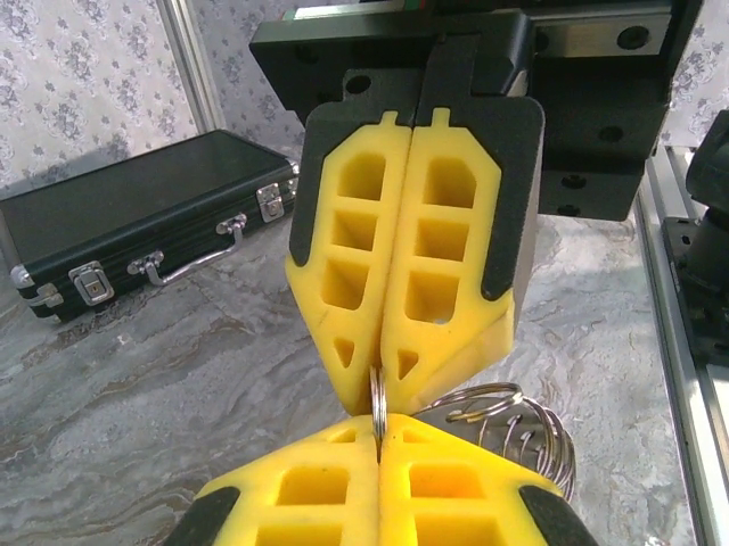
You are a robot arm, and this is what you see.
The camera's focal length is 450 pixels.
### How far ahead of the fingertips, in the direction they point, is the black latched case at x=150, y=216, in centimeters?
34.7 cm

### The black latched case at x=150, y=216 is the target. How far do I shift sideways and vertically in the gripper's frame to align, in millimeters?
221 mm left, 66 mm down

